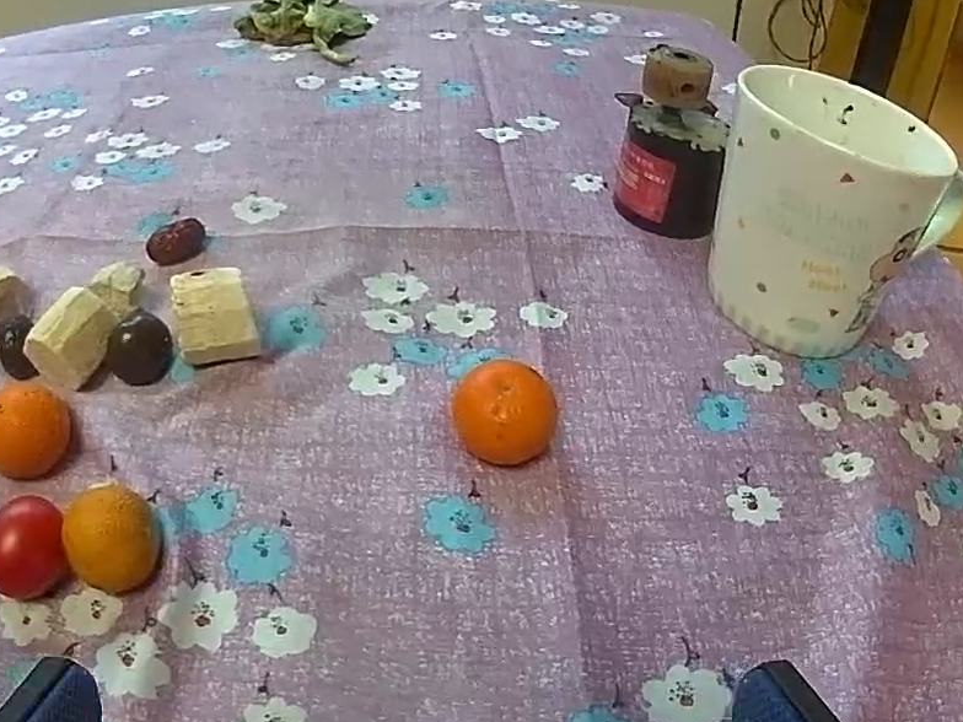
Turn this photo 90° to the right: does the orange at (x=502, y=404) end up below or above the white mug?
above
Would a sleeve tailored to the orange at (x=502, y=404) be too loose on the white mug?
no
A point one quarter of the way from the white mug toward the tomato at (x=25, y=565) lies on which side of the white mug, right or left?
left
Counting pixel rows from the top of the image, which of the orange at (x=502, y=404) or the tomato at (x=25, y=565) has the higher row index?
the tomato
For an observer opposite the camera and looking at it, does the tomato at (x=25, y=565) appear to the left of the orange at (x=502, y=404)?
no
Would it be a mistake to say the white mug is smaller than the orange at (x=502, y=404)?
yes
